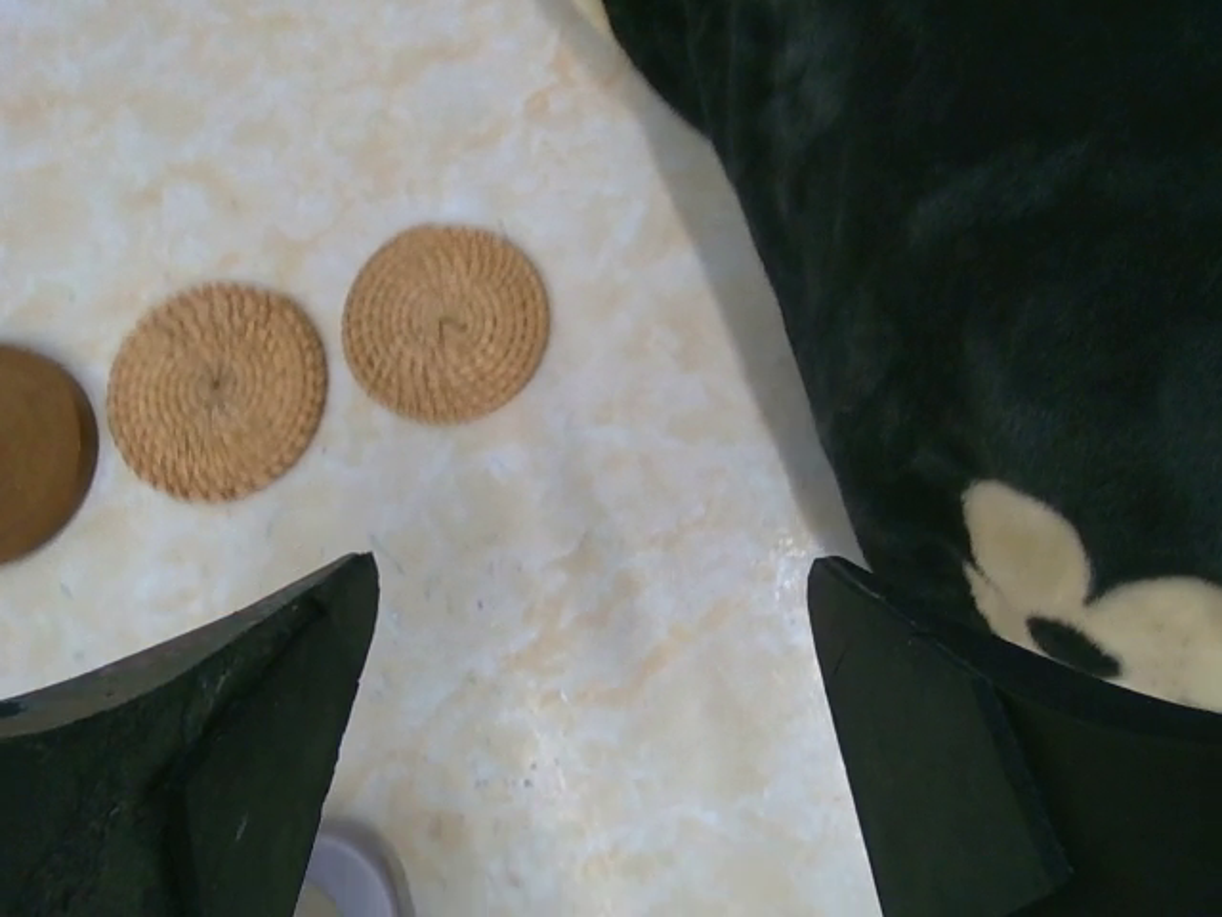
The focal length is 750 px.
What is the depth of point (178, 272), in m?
0.369
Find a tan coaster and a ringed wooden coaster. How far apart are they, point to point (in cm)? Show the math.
Tan coaster: at (447, 319), depth: about 35.3 cm
Ringed wooden coaster: at (48, 428), depth: about 34.9 cm
Difference in the image plane: about 19.5 cm
Depth difference = 35.3 - 34.9 = 0.4 cm
Straight-line distance = sqrt(difference in the image plane^2 + depth difference^2) = sqrt(19.5^2 + 0.4^2) = 19.5 cm
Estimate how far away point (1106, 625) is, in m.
0.193
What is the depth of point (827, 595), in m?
0.133
